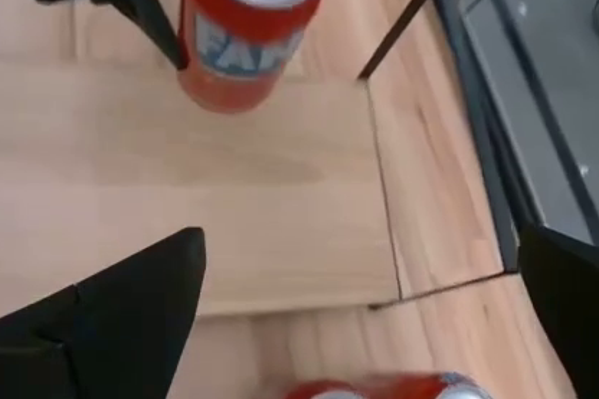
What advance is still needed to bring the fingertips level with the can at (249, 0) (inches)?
4.2 inches
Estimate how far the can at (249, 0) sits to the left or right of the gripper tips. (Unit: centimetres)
Left 4.1 centimetres
